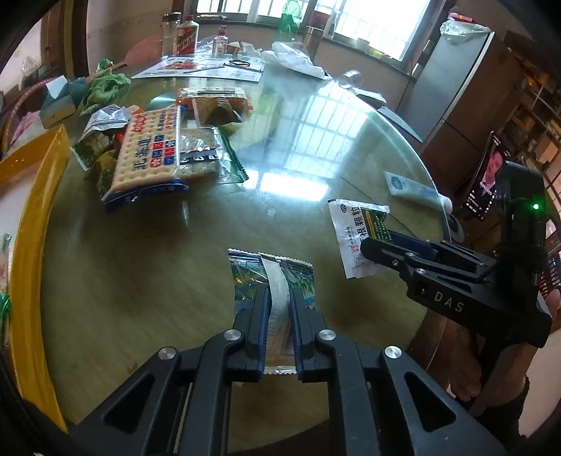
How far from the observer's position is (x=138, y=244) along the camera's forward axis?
17.7cm

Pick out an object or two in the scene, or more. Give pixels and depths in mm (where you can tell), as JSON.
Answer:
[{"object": "green foil packet", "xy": [276, 280], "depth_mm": 129}, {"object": "yellow tray", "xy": [31, 224]}]

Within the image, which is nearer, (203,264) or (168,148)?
(168,148)

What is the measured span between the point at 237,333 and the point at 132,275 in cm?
14.2

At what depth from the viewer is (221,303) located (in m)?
0.171

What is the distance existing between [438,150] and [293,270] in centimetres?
146.6

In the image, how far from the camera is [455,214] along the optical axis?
33.1 cm

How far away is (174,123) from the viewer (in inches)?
6.50

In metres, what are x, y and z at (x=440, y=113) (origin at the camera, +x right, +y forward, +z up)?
(1.004, 0.883, 0.768)

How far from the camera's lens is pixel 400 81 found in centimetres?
112.3

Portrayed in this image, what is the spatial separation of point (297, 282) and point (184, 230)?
0.404 ft

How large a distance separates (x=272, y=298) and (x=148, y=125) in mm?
188

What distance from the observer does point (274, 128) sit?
12.12 inches

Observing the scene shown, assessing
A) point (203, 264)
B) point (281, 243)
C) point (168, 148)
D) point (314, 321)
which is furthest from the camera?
point (281, 243)

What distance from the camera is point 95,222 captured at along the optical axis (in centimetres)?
17.2

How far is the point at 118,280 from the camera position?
15.4 cm

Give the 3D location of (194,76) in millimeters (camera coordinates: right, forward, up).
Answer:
(-183, 350, 351)

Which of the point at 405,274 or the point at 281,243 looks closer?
the point at 405,274
